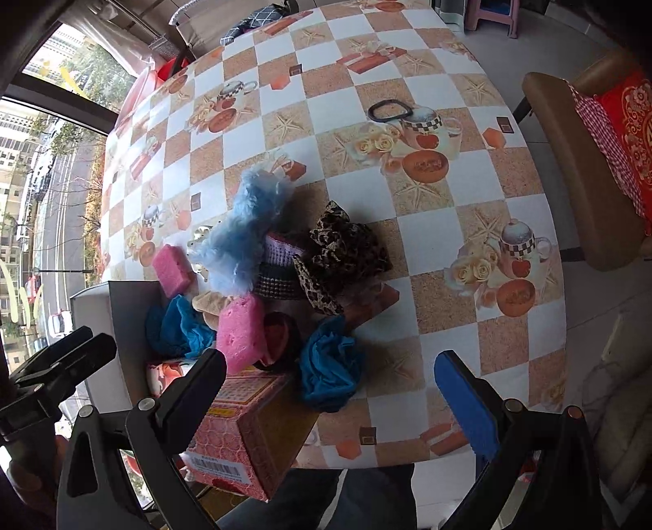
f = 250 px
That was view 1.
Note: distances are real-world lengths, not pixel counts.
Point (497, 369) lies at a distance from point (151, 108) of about 74 centimeters.
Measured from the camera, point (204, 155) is 31 centimeters away.
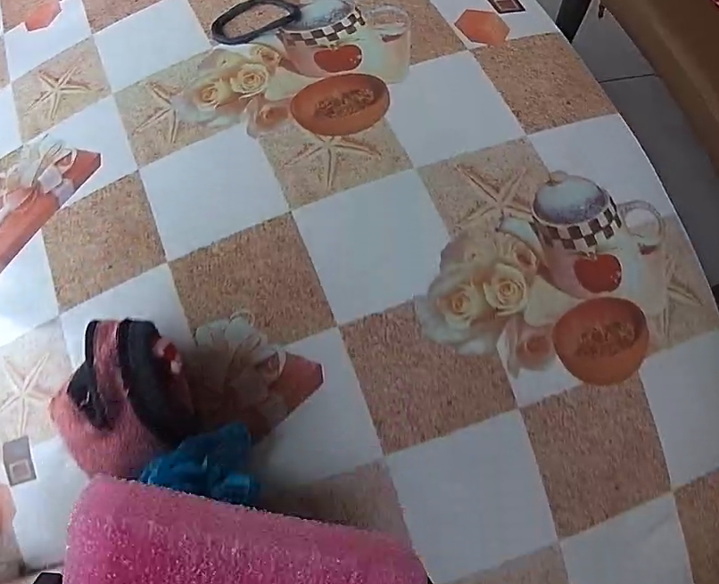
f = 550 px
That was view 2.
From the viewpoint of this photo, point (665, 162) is 89 centimeters away.
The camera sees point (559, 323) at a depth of 25 centimeters.
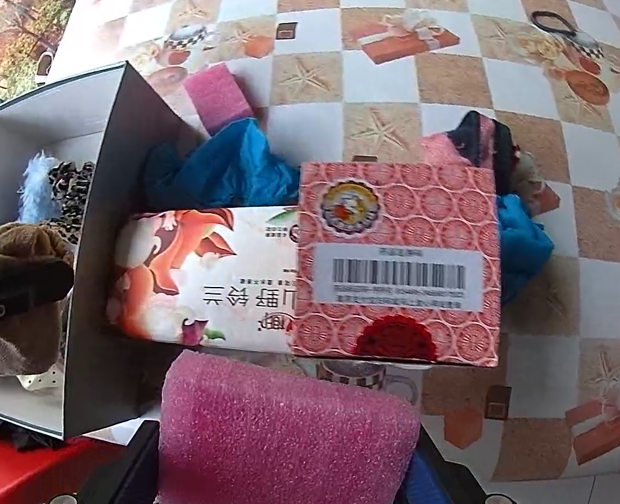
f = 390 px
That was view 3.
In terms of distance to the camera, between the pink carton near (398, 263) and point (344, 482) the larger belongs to the pink carton near (398, 263).
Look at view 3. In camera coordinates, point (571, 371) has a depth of 25 centimeters.
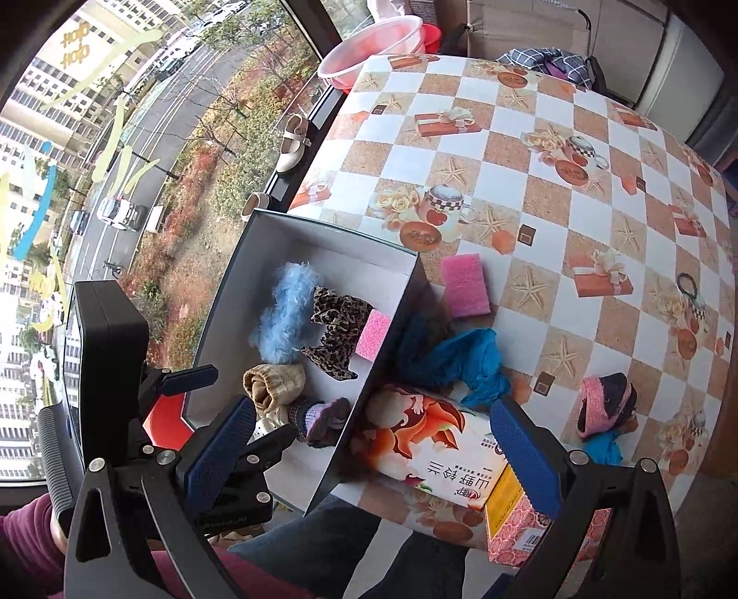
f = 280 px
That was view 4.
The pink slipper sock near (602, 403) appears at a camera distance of 21 centimeters.
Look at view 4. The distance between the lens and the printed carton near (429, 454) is 24 centimeters.
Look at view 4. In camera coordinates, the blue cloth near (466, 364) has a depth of 29 centimeters.
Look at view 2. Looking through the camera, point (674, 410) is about 24 centimeters away.
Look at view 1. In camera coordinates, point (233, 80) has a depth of 30 centimeters.
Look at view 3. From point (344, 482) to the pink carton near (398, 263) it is 8 centimeters.
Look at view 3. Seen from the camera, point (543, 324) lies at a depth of 26 centimeters.
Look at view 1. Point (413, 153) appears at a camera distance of 24 centimeters.
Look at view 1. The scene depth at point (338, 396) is 20 centimeters.
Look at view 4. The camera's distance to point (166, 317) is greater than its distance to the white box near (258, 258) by 178 centimeters.
